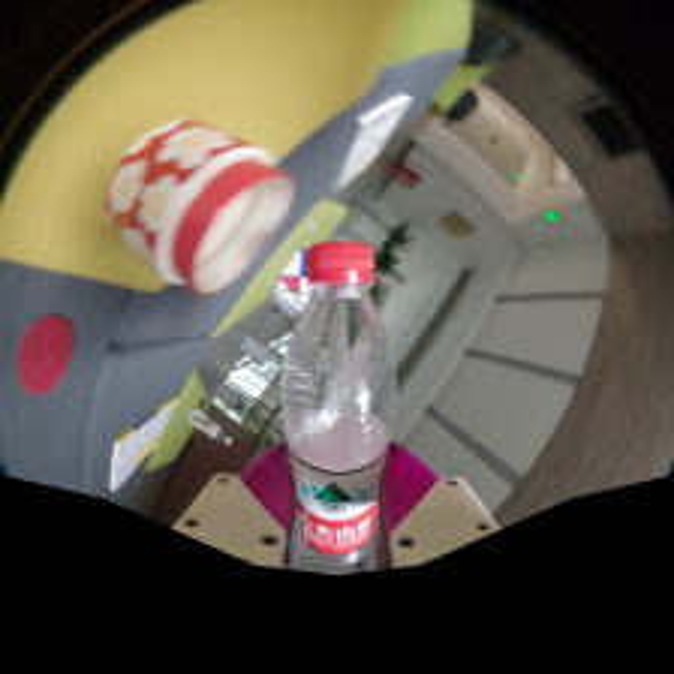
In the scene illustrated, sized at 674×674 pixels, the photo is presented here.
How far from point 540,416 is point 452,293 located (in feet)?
14.71

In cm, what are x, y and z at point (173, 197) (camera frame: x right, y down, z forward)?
(-7.0, -5.9, 8.3)

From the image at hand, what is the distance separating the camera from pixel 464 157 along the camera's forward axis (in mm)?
3627

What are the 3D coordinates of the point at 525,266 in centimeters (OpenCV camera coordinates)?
(358.5, -133.6, 394.0)

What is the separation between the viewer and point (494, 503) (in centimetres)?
194.1

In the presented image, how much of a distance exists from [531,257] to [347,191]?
370.9 cm

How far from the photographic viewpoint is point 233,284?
59.3 cm

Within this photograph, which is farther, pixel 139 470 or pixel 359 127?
pixel 139 470

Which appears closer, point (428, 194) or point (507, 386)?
point (507, 386)

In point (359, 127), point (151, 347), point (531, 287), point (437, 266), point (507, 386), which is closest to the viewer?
point (151, 347)

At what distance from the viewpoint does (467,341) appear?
14.145ft

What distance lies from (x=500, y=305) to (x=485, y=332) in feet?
2.03

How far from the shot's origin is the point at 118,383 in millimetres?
307

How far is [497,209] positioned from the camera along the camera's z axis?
3789 millimetres

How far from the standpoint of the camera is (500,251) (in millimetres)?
4650

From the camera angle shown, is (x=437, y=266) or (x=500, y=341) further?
(x=437, y=266)

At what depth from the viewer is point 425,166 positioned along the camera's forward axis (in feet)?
13.41

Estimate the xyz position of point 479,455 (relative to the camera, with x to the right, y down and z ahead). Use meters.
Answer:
(1.749, 1.468, 2.635)

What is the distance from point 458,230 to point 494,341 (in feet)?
8.99

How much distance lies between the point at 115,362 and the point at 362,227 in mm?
7075

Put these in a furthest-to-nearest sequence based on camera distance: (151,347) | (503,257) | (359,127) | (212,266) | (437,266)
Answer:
(437,266) > (503,257) > (359,127) > (151,347) > (212,266)

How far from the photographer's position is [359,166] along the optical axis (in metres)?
0.73

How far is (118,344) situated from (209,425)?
915 mm
